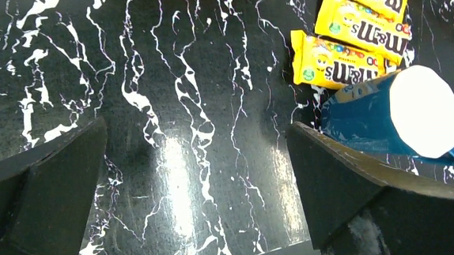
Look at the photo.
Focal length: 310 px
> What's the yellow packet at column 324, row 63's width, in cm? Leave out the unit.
5.7
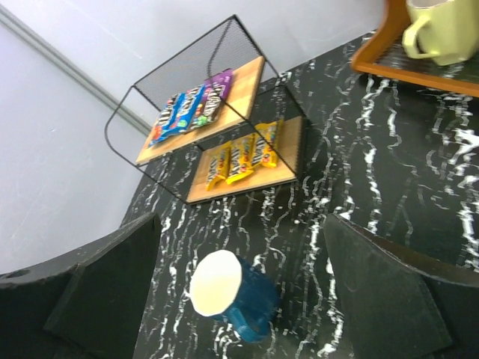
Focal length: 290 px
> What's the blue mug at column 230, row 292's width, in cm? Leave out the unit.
7.5
